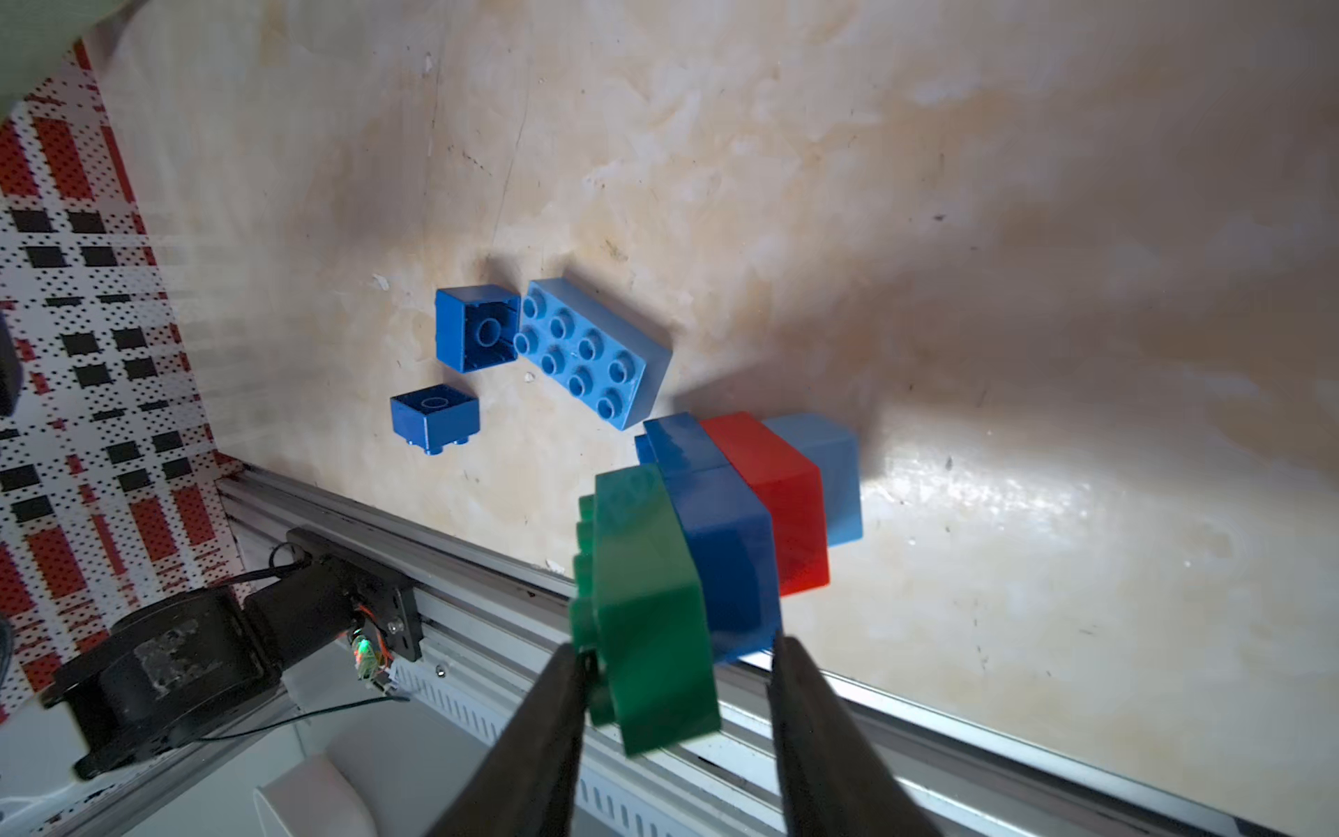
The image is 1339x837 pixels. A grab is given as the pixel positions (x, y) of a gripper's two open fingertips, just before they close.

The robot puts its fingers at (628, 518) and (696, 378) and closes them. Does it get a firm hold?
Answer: No

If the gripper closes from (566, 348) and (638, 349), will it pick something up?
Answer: No

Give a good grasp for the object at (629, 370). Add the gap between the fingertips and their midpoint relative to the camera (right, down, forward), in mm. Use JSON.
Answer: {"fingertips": [[575, 415], [616, 263]], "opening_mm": 69, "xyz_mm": [-35, -27, 204]}

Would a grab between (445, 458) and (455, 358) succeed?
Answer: Yes

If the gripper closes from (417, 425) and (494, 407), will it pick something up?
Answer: Yes

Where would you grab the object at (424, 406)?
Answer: [[448, 374], [453, 454]]

